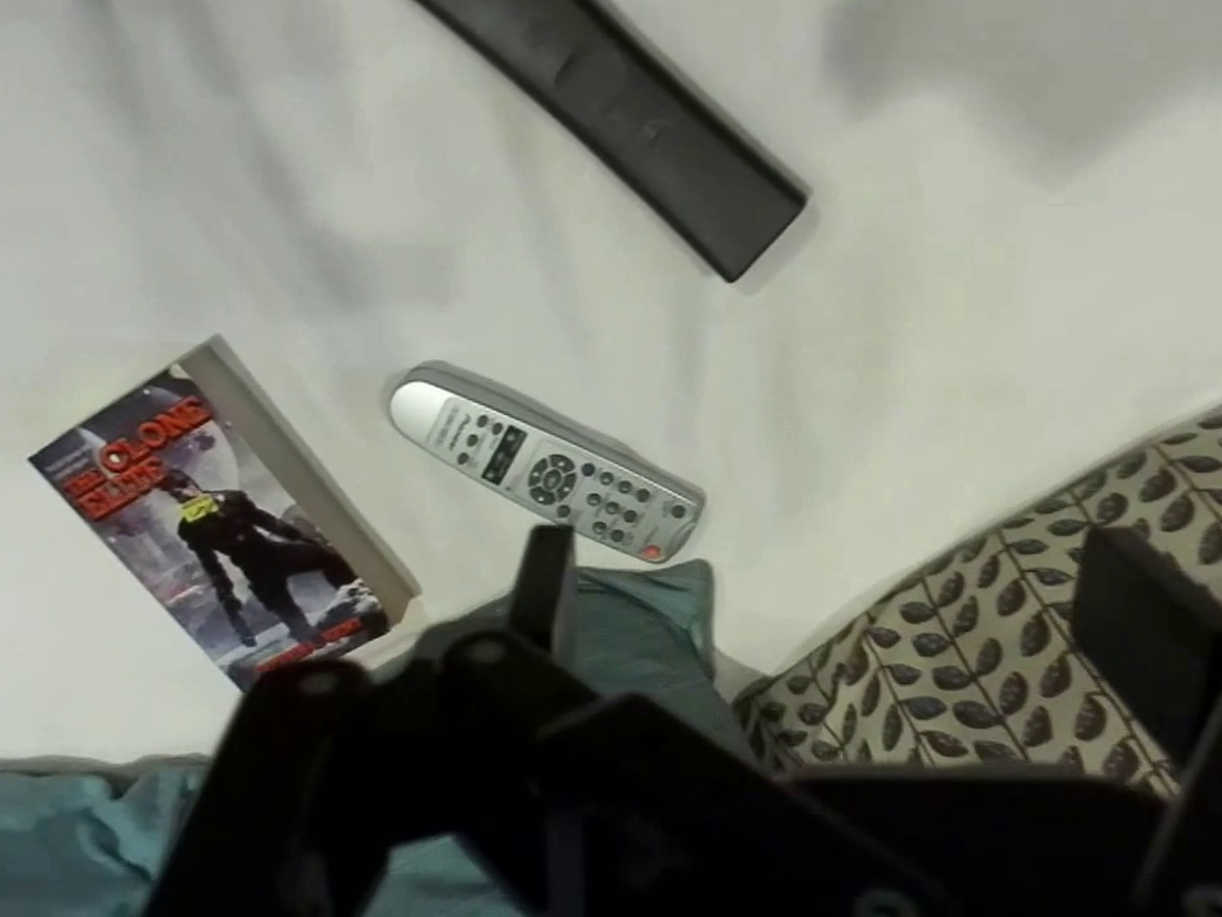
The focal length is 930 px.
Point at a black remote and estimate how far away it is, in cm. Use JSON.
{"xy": [640, 142], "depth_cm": 40.8}
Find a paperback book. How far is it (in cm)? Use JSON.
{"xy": [220, 522], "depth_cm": 47.6}
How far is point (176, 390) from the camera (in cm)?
44.5
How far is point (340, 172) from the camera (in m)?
0.431
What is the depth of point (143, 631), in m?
0.535
